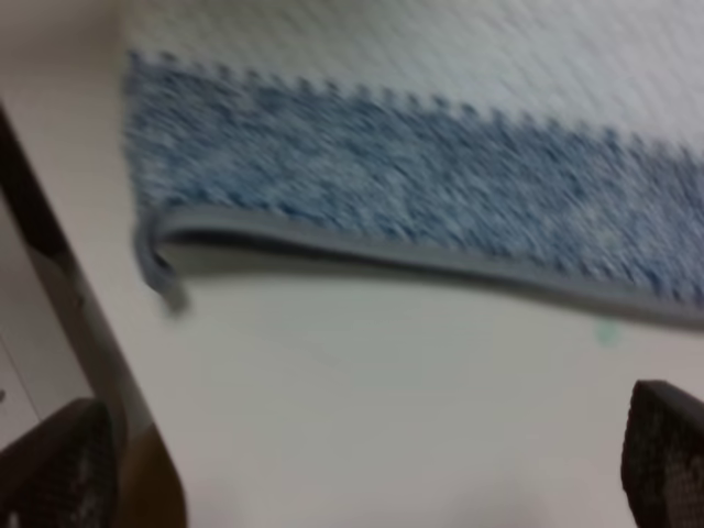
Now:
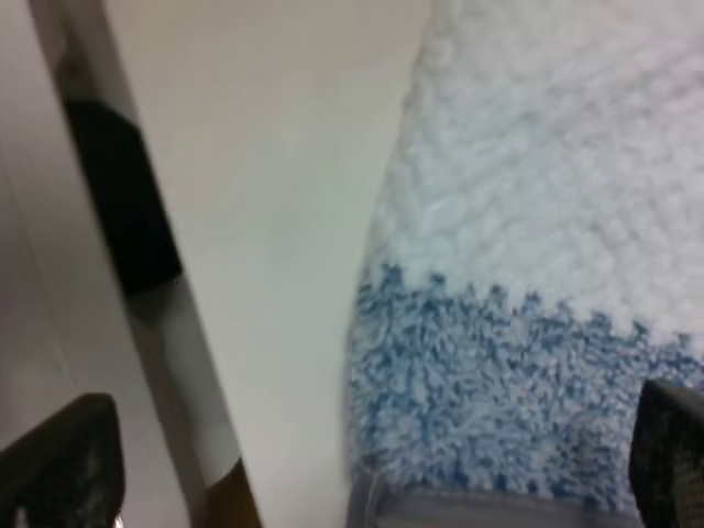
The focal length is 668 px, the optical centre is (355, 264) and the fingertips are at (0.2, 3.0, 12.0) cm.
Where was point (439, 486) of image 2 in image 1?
[187, 200]
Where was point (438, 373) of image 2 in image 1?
[184, 130]
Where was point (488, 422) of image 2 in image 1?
[228, 163]
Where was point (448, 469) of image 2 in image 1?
[194, 190]
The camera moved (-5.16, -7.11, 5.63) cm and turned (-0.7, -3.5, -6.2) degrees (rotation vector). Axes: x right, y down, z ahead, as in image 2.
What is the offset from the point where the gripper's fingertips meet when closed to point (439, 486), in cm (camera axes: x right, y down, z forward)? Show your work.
Match in image 1: (187, 200)
Lens distortion: small
With the camera's turn undone = (187, 200) rotated by (0.7, 3.5, 6.2) degrees = (238, 177)
Parallax in y = 177 − 486 = -309 px
Pixels from centre = 177 − 264 = -87 px
Depth = (focal length × move down − pixels from centre × move ahead) / parallax = (668 × (-7.11) − (-87) × 5.63) / (-309) = (-4749.48 − (-489.81)) / (-309) = -4259.67 / (-309) = 13.8 cm
Right of the camera = (x − centre x) × depth / focal length = (439 − 355) × 13.8 / 668 = 1.7 cm
Down from the camera = (y − centre y) × depth / focal length = (486 − 264) × 13.8 / 668 = 4.6 cm
Offset = (right, down, depth) − fingertips = (1.7, 4.6, 13.8) − (0.2, 3.0, 12.0) = (1.5, 1.6, 1.8) cm
Would closing now pinch that exact spot? no
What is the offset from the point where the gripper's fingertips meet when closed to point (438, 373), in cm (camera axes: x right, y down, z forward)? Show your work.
Match in image 1: (184, 130)
Lens distortion: small
With the camera's turn undone = (184, 130) rotated by (0.7, 3.5, 6.2) degrees = (242, 108)
Parallax in y = 108 − 373 = -265 px
Pixels from centre = 108 − 264 = -156 px
Depth = (focal length × move down − pixels from centre × move ahead) / parallax = (668 × (-7.11) − (-156) × 5.63) / (-265) = (-4749.48 − (-878.28)) / (-265) = -3871.2 / (-265) = 14.6 cm
Right of the camera = (x − centre x) × depth / focal length = (438 − 355) × 14.6 / 668 = 1.8 cm
Down from the camera = (y − centre y) × depth / focal length = (373 − 264) × 14.6 / 668 = 2.4 cm
Offset = (right, down, depth) − fingertips = (1.8, 2.4, 14.6) − (0.2, 3.0, 12.0) = (1.6, -0.6, 2.6) cm
Would closing now pinch that exact spot? no
